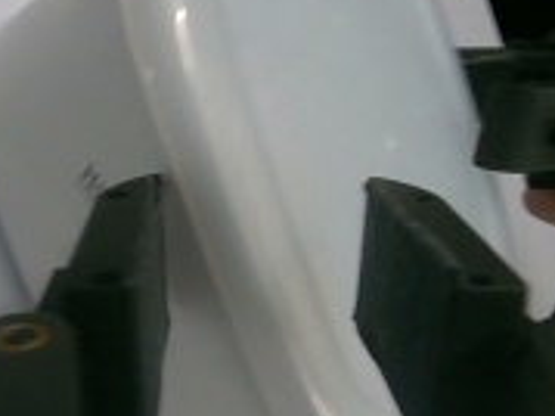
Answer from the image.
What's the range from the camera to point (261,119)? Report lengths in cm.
Estimated at 10.9 centimeters.

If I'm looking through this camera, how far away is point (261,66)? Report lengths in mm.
Somewhere near 114 millimeters.

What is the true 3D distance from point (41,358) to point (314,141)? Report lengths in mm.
Close to 73 millimeters.

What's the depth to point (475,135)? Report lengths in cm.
The camera is 19.8 centimeters from point (475,135).

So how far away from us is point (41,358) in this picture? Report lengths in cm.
Its depth is about 6.0 centimeters.

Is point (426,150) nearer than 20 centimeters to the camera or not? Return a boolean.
true

